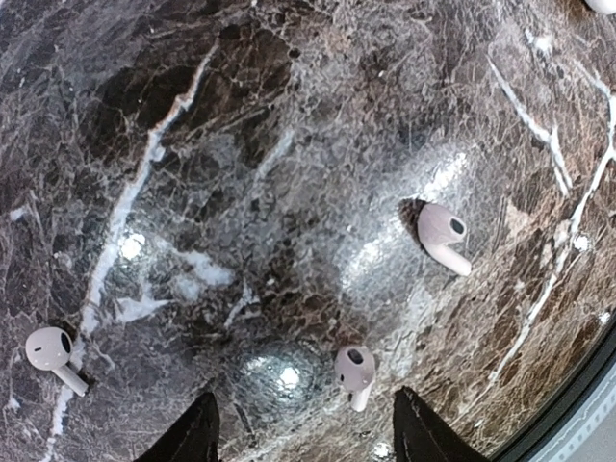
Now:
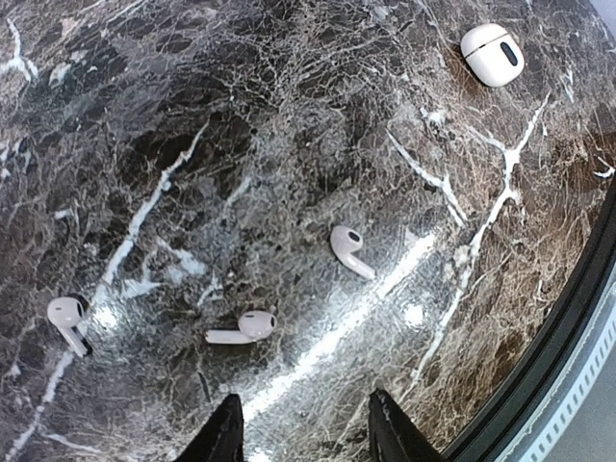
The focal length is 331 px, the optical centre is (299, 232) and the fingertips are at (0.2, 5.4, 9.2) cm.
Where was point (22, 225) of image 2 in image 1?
out of view
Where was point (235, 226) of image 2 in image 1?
[273, 210]
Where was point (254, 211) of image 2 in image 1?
[302, 184]
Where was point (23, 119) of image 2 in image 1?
out of view
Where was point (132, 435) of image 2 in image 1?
out of view
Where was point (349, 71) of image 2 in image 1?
out of view
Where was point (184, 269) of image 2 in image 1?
[200, 278]
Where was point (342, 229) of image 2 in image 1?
[439, 214]
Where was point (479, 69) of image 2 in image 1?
out of view
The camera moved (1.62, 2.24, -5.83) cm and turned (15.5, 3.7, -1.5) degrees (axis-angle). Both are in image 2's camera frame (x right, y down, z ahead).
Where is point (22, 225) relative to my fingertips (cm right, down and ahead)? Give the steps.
Same point in image 1: out of view, so can't triangulate
Depth ~ 13.1 cm
Right of the camera ~ -14.6 cm
Down from the camera ~ -0.3 cm
From the fingertips = (right, down, depth) - fingertips = (-14.6, -0.3, 13.1) - (0.2, 5.4, 9.2) = (-14.8, -5.7, 3.9) cm
Between the fingers? no
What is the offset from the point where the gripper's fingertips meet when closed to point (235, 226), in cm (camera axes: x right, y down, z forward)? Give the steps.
Same point in image 1: (273, 210)
Lens distortion: small
With the camera's turn undone = (273, 210) rotated by (-15.5, -3.7, 1.5) degrees = (250, 300)
Parallax in y = 300 - 226 = 74 px
Pixels from centre = 300 - 232 = 68 px
Depth = (focal length * move down - pixels from centre * move ahead) / parallax = (331 * 2.24 - 68 * (-5.83)) / 74 = (741.44 - (-396.44)) / 74 = 1137.88 / 74 = 15.4 cm
Right of the camera = (x - centre x) * depth / focal length = (235 - 299) * 15.4 / 331 = -3.0 cm
Down from the camera = (y - centre y) * depth / focal length = (226 - 232) * 15.4 / 331 = -0.3 cm
From the fingertips = (right, down, depth) - fingertips = (-3.0, -0.3, 15.4) - (0.2, 5.4, 9.2) = (-3.2, -5.7, 6.2) cm
Between the fingers? no
